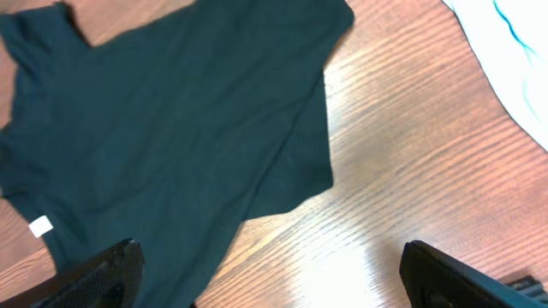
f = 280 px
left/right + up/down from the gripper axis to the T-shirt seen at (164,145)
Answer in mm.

169 millimeters left / 99 millimeters down.

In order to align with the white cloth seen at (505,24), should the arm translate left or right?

Right.

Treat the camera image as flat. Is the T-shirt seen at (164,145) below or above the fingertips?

Above.

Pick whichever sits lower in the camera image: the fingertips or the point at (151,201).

The fingertips.

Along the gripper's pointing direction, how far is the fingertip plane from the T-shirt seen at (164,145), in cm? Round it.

Around 33 centimeters.

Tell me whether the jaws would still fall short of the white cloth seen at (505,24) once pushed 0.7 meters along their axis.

Nope.

